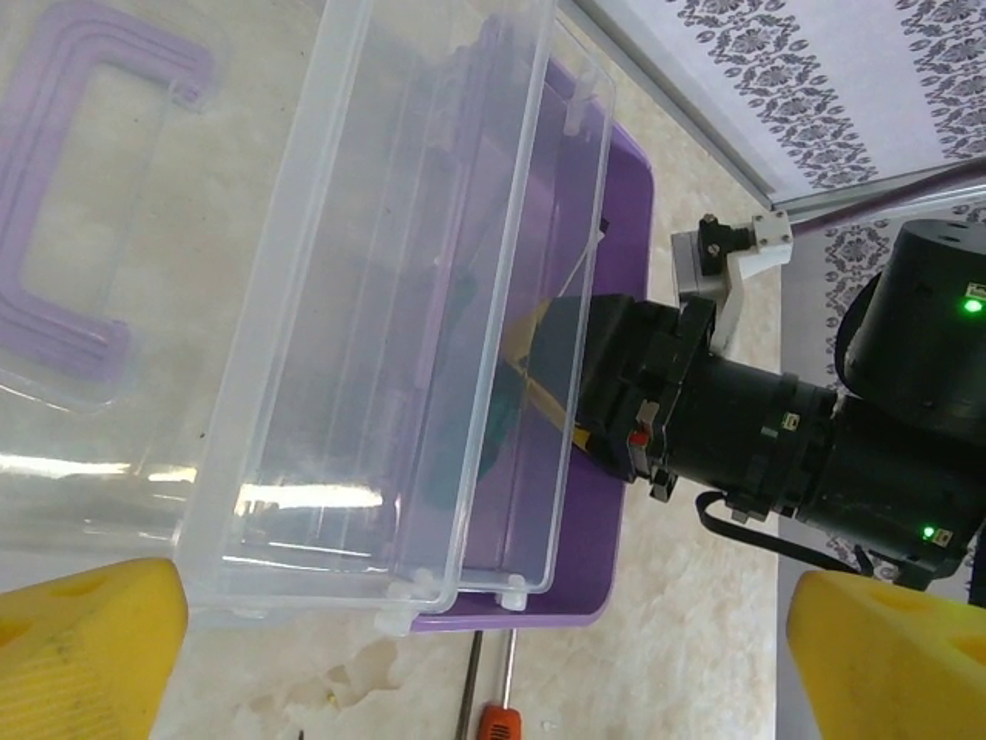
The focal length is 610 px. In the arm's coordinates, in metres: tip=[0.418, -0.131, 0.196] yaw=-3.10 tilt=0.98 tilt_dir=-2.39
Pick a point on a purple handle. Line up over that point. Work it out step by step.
Purple handle: at (26, 173)
Going straight down, the gripper lands at: (107, 509)
Gap right in the image ≈ -0.032 m
Gap up in the image ≈ 0.111 m
Image right, in the arm's axes = (cos(yaw), sin(yaw)) = (cos(-3.10), sin(-3.10)) = (-0.999, -0.042)
Image up, in the arm's axes = (-sin(yaw), cos(yaw)) = (0.042, -0.999)
Move = gap right · image right + gap up · image up = -0.032 · (-0.999, -0.042) + 0.111 · (0.042, -0.999) = (0.037, -0.110) m
Target = tip + move = (0.418, -0.131) + (0.037, -0.110) = (0.455, -0.241) m
Length of the move = √(0.037² + (-0.110)²) = 0.116 m
Already lined up (within 0.02 m)? 0.116 ≥ 0.02, so no
